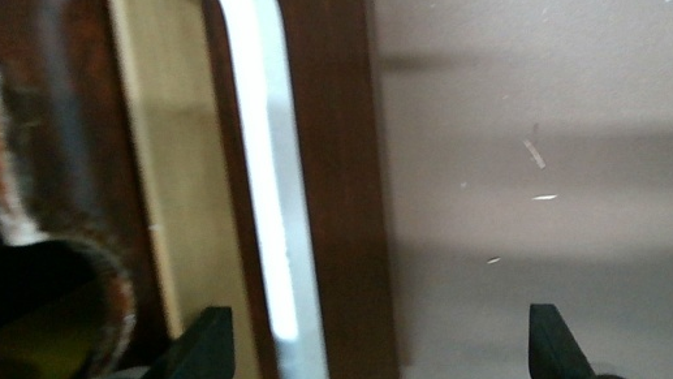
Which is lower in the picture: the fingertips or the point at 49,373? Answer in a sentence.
In the picture, the point at 49,373 appears lower than the fingertips.
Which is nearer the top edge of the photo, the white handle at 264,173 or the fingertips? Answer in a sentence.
The white handle at 264,173 is closer to the top edge than the fingertips.
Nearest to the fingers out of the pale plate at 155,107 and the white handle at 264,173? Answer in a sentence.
Looking at the pale plate at 155,107 and the white handle at 264,173, the one closer to the robot's fingers is the white handle.
